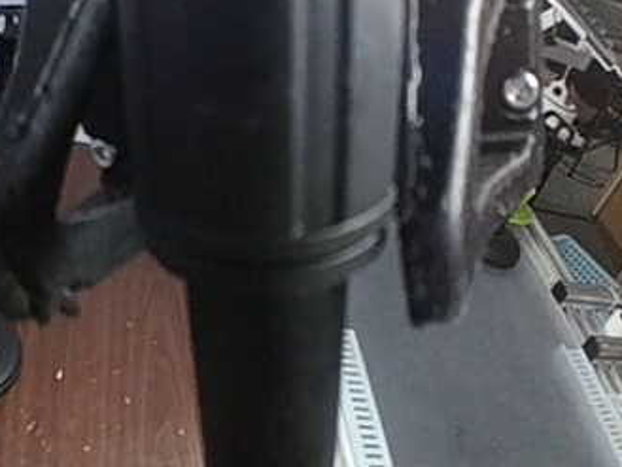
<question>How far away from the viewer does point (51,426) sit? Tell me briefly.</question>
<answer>Seen from the camera, point (51,426) lies at a depth of 48.4 centimetres.</answer>
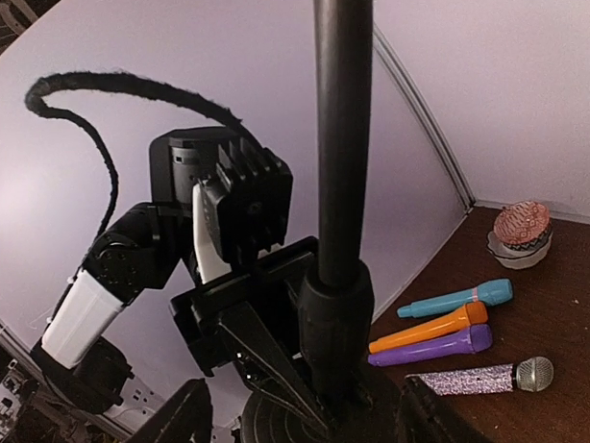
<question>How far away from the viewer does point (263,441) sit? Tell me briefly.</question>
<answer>Seen from the camera, point (263,441) lies at a depth of 16.6 centimetres.</answer>
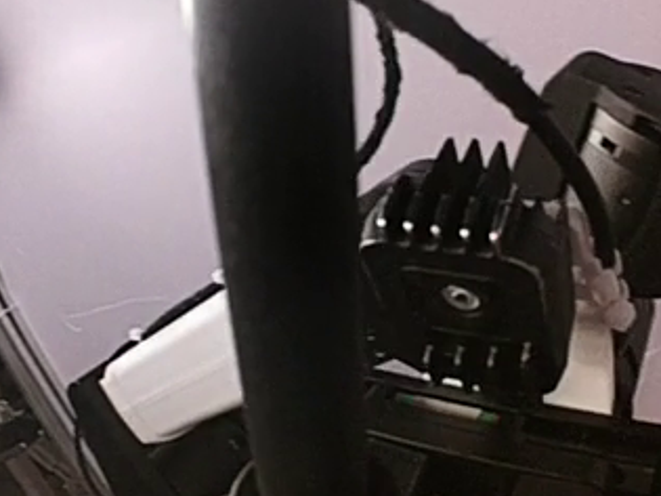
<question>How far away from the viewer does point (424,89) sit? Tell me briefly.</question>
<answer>Seen from the camera, point (424,89) lies at a depth of 56.9 centimetres.</answer>
